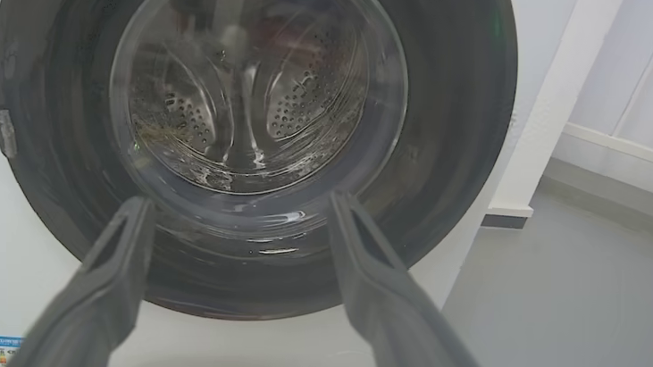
Please compute the straight-line distance between point (373, 202) and point (613, 249). (in cm)
Answer: 125 cm
Point (171, 20) and point (566, 87): distance, in cm?
Answer: 118 cm
Point (613, 249) or point (150, 119), which one's closer?
Answer: Point (150, 119)
Range to point (373, 202), in cm?
Answer: 50 cm
How far are point (40, 264) and point (150, 119) from each other, in cm?
Answer: 21 cm
How far does the camera sit from point (171, 20), in cm?
Answer: 40 cm
Is distance camera to point (566, 87) smaller than 200 cm? Answer yes or no.
Answer: Yes
What's the camera depth reading for point (513, 212), in cm?
Answer: 143 cm
